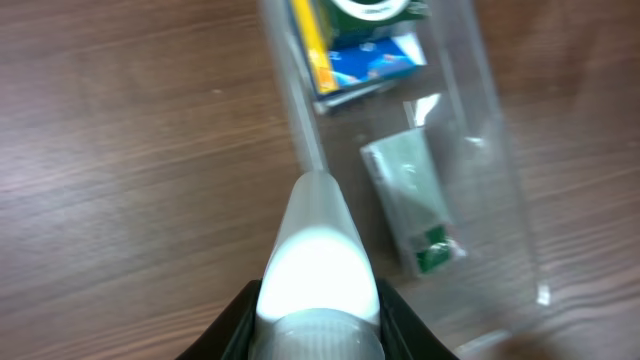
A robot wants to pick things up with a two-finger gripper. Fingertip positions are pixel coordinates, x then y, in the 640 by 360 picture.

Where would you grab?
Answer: [[367, 240], [440, 181]]

